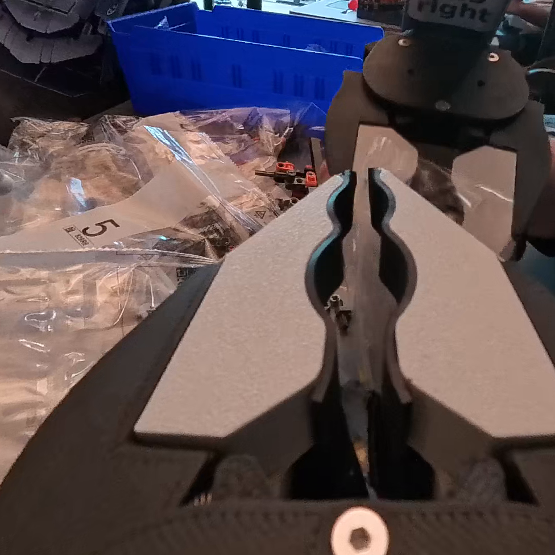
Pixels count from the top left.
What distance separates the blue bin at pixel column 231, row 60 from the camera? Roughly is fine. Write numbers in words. Forty-eight centimetres.
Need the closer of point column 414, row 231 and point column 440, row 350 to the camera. Point column 440, row 350.
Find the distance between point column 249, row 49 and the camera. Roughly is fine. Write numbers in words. Forty-seven centimetres.
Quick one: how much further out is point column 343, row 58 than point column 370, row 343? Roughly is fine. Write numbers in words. Twenty-nine centimetres.
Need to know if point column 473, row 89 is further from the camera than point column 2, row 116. Nope.
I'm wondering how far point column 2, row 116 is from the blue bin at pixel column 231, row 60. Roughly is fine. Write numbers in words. Twenty-two centimetres.
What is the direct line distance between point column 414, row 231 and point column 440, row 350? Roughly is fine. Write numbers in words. Three centimetres.
